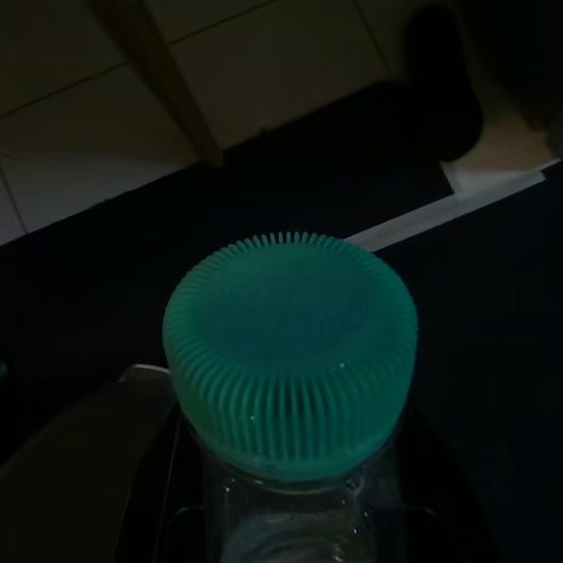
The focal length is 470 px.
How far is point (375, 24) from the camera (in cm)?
61.7
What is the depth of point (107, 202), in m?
0.62
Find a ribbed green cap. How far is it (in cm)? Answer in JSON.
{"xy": [289, 353], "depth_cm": 6.3}
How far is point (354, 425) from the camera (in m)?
0.06
